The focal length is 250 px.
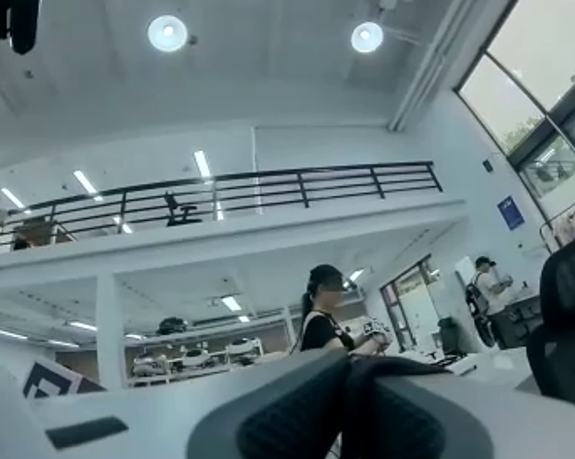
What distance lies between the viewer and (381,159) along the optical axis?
4427mm

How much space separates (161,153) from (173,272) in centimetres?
262.4

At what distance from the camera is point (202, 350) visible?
294.6 cm

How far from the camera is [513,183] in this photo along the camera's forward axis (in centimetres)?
271.5

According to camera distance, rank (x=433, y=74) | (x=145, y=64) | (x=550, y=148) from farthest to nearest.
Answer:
(x=145, y=64) → (x=433, y=74) → (x=550, y=148)

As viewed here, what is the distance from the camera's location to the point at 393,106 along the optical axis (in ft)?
16.307

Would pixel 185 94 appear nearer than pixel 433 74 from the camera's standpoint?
No

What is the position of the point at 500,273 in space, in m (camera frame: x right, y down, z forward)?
(3.294, 0.742, 3.061)

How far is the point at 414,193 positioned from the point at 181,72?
196.46 inches

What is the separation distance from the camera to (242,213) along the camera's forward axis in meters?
3.761

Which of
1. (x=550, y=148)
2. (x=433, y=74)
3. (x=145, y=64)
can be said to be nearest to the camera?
(x=550, y=148)

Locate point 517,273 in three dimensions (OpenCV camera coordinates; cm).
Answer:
(335.4, 70.5, 276.3)

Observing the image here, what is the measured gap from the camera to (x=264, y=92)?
4.805 meters

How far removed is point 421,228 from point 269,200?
8.397 feet

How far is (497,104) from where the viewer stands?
290.9 centimetres

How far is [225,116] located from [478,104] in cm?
463.4

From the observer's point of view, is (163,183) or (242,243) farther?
(163,183)

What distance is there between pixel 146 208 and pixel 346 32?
457.7cm

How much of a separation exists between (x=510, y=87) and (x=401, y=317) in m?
5.408

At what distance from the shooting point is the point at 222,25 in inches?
147.56

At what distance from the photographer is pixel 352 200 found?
12.854 feet

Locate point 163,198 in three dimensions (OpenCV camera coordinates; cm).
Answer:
(-189.5, -45.6, 379.4)
